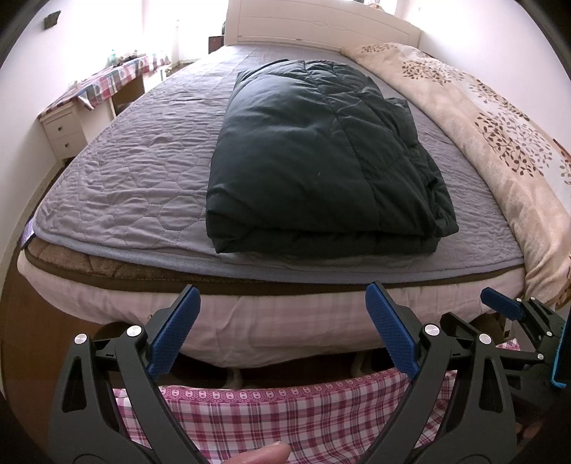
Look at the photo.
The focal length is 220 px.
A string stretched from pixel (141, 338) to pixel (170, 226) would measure 19.5 cm.
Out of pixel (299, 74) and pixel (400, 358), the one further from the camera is pixel (299, 74).
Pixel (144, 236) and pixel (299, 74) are 27.3 cm apart.
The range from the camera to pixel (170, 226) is 23.2 cm.
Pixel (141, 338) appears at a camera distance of 6.1 cm.
